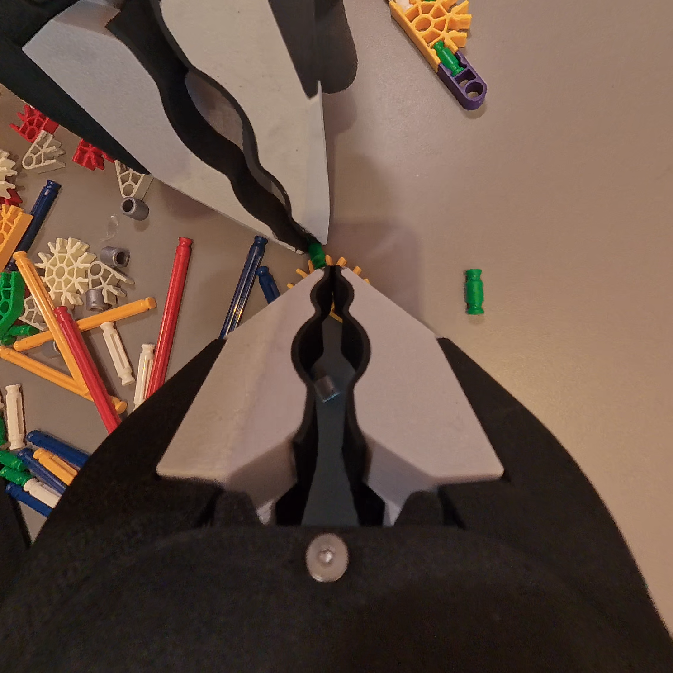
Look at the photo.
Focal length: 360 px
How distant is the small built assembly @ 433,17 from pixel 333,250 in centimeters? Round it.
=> 11cm.
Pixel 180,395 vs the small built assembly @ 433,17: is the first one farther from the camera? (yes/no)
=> No.
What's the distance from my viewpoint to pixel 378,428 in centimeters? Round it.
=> 7cm.
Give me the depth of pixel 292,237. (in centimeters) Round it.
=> 15cm.
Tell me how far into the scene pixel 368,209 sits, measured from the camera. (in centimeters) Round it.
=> 16cm.
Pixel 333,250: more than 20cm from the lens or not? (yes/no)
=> No.
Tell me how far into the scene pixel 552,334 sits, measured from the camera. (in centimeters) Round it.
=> 14cm.
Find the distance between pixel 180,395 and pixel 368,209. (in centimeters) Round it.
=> 11cm.
